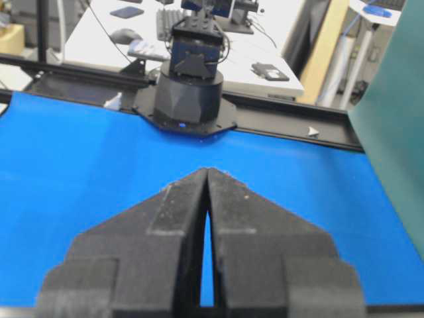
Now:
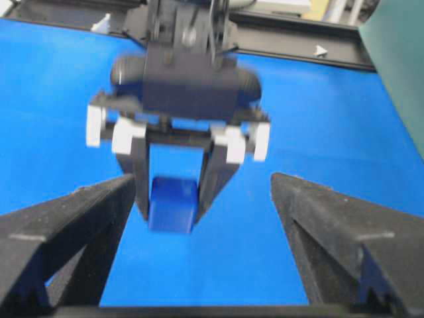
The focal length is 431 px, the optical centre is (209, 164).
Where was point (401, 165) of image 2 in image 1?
[388, 240]
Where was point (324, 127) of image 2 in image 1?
[316, 202]
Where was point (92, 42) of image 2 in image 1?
[105, 117]
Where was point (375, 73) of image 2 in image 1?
[364, 153]
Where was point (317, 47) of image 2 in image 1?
[310, 128]
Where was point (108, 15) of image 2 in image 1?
[120, 94]
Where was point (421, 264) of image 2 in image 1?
on the gripper
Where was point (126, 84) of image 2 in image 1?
moved
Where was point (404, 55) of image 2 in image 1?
[388, 139]
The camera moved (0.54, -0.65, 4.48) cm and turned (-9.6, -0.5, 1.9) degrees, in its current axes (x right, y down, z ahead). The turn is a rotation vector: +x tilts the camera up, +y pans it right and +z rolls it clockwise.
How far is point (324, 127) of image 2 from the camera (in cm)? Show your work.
In image 1: (316, 202)
Lens distortion: small
Corrected for the turn = (316, 202) rotated by (9.6, 0.5, -1.9) degrees = (320, 126)
Shift in x = 320 - 324 = -4 px, too small to triangulate
Depth by eye ≈ 64.1 cm
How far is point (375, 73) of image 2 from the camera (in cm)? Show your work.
In image 1: (364, 153)
Lens distortion: small
Corrected for the turn = (364, 153) rotated by (9.6, 0.5, -1.9) degrees = (370, 74)
Shift in x = 370 - 375 = -5 px, too small to triangulate
Depth by eye ≈ 78.8 cm
